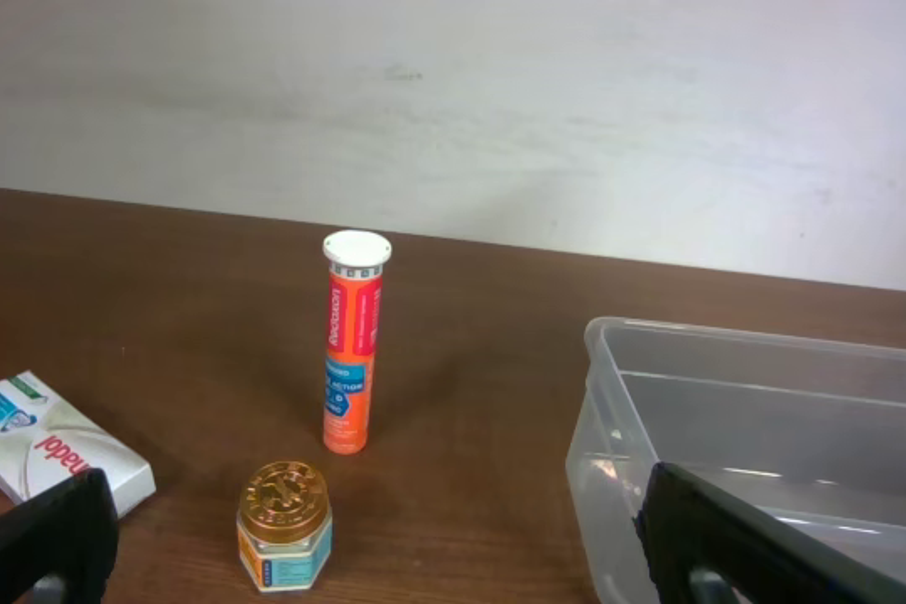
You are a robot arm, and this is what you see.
> If this photo were printed on thin paper and viewed from the printed side, on which side would the gold-capped jar be: left or right?
Left
> To get the gold-capped jar farther from the gripper, should someone slide it left or right in the camera image?
Left
